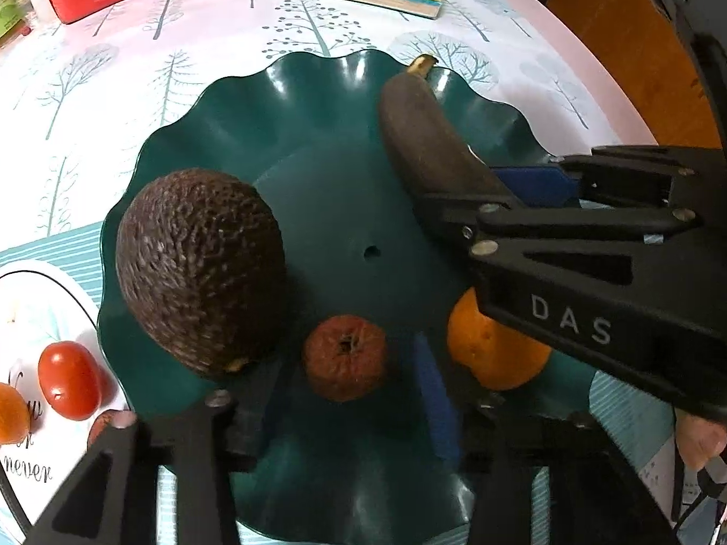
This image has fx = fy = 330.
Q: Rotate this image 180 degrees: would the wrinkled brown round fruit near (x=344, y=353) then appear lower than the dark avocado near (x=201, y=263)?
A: no
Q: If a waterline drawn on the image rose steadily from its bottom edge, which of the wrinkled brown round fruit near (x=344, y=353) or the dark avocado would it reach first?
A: the wrinkled brown round fruit
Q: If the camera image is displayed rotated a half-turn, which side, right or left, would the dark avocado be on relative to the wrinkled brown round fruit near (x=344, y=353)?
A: right
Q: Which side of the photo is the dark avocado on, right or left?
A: left
